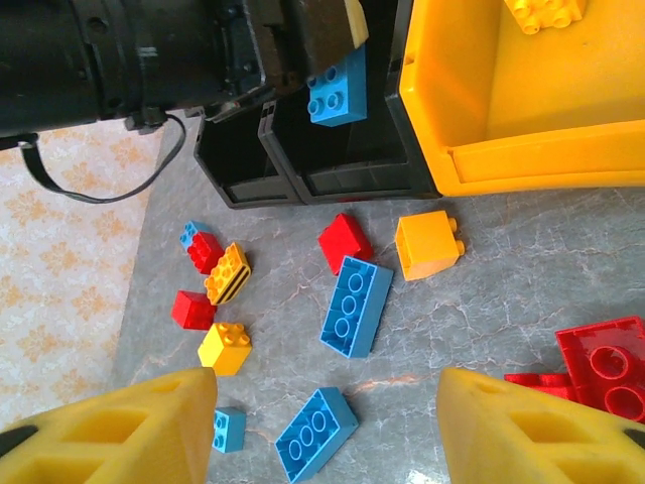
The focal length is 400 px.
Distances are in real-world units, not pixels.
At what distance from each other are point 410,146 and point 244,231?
257 millimetres

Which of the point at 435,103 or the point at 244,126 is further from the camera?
the point at 244,126

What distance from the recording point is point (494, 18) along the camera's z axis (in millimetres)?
244

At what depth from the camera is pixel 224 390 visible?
15.56 inches

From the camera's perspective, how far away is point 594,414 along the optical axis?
2.68 inches

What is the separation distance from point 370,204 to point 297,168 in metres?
0.062

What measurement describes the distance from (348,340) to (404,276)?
6.1 centimetres

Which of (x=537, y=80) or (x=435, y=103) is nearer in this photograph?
(x=435, y=103)

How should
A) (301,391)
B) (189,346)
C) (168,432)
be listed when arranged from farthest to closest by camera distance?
(189,346) > (301,391) > (168,432)

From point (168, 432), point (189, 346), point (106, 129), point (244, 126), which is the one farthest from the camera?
point (106, 129)

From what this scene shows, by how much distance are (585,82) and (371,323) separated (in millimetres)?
186

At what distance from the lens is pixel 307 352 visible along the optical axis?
320mm

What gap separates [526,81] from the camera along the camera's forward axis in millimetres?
231

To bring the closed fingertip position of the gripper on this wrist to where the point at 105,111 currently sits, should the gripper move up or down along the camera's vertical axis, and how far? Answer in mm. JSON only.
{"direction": "up", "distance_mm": 87}

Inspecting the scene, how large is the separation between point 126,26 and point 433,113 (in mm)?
144

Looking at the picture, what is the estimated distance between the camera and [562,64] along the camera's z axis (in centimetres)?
21.8

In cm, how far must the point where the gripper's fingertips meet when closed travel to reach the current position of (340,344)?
18.6

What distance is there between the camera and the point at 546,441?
0.236ft

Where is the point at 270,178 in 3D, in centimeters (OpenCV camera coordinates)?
(-4.7, -5.0, 33.2)

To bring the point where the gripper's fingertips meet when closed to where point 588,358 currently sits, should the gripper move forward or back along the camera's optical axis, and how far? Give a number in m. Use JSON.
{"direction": "forward", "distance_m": 0.078}

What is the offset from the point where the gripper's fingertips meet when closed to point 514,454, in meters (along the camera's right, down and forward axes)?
(0.028, -0.003, -0.035)

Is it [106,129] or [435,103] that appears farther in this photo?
[106,129]

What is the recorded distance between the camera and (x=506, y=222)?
0.226m

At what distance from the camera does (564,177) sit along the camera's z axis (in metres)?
0.177

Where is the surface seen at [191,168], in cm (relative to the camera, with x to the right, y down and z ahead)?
(-19.6, -10.2, 57.2)

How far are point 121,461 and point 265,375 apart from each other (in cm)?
31.4

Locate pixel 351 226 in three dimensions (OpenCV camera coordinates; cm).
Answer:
(1.9, -0.9, 29.8)
